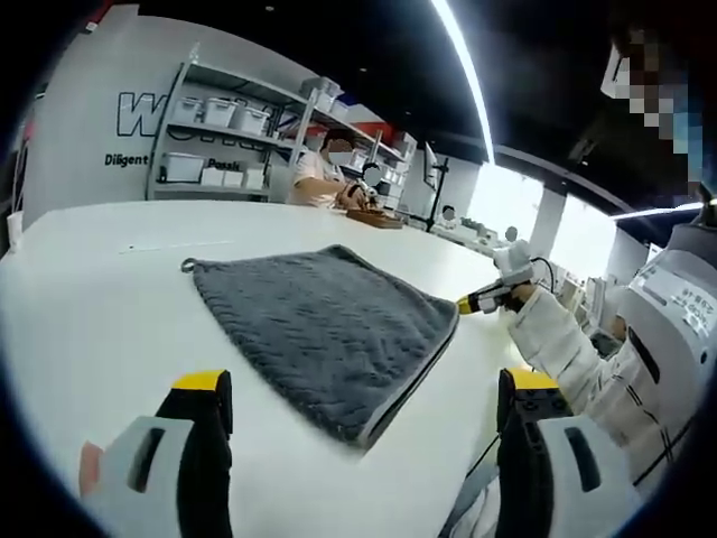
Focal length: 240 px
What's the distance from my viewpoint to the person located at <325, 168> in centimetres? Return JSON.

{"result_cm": 168}

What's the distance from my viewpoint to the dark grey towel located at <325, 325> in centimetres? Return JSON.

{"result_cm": 30}

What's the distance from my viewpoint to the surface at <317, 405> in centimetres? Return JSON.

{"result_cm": 17}

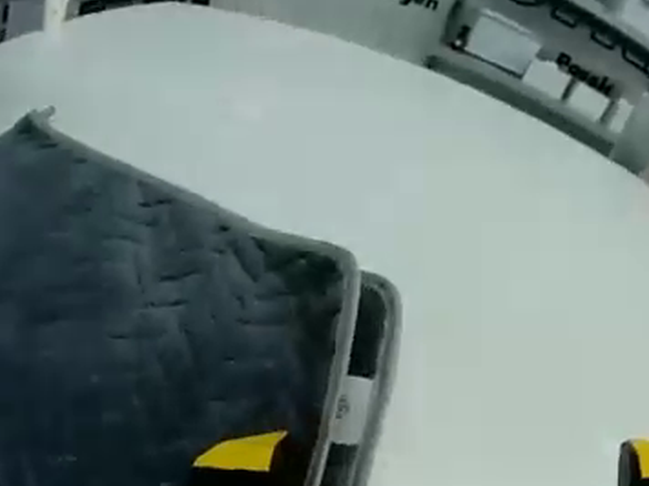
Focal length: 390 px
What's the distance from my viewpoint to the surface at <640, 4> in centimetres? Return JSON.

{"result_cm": 128}

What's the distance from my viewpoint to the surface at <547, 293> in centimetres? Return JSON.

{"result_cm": 25}

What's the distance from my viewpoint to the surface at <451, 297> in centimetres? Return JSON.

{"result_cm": 23}

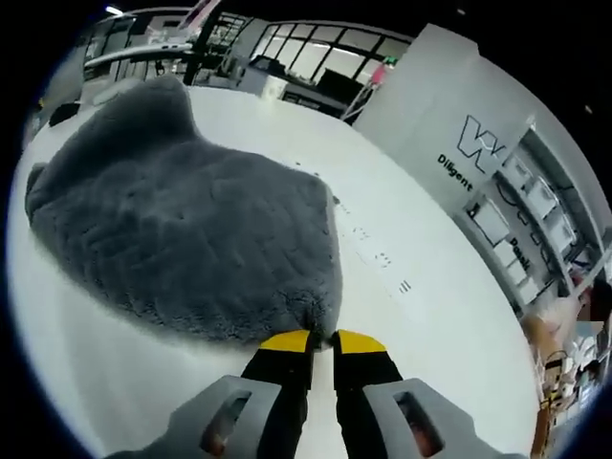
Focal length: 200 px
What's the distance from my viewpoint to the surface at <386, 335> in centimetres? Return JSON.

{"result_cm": 17}

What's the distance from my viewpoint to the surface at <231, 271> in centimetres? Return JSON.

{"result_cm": 11}

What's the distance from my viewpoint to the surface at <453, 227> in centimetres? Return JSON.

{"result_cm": 59}

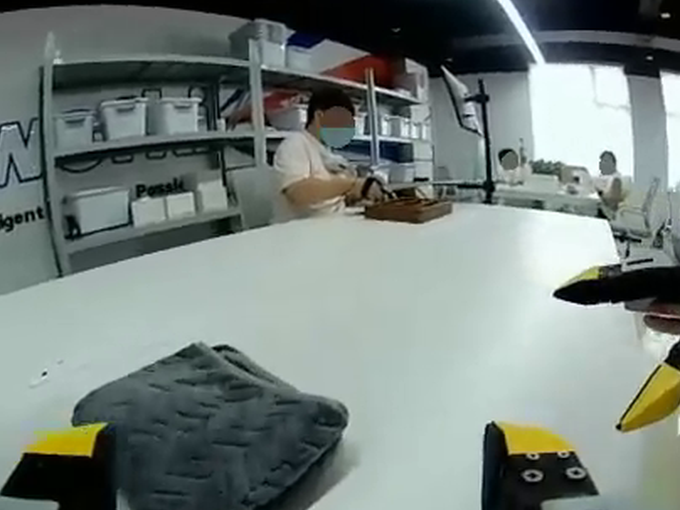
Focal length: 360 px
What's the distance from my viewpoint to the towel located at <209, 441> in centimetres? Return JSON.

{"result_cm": 21}

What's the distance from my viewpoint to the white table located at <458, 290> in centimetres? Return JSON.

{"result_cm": 61}

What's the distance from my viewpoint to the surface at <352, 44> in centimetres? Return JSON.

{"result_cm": 402}

